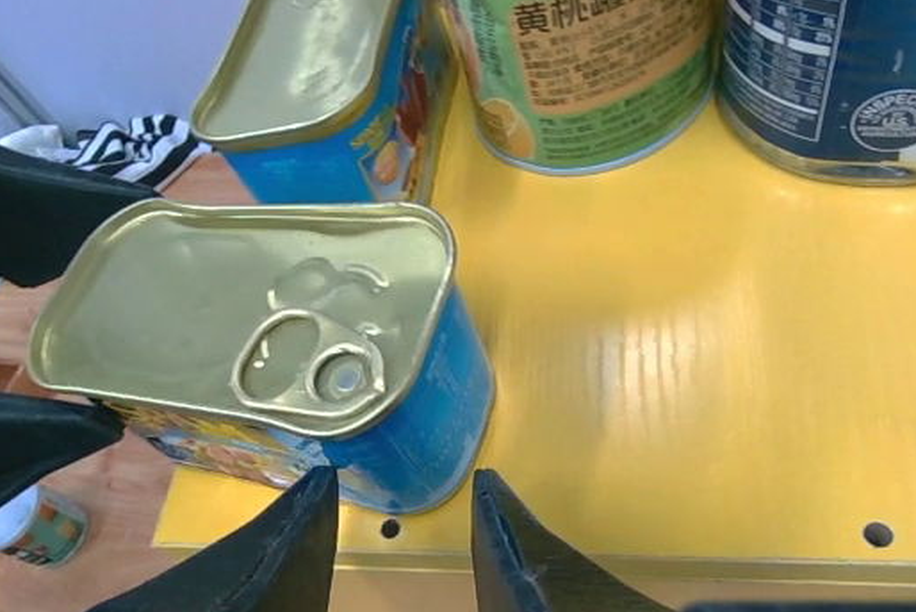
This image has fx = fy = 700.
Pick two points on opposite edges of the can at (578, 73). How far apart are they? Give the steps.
Real size ≈ 6.8 cm
Opposite edges: (466, 73), (711, 73)
Size in pixels = 711 - 466 = 245 px
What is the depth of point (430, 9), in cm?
21.8
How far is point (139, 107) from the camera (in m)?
0.906
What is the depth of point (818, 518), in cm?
13.8
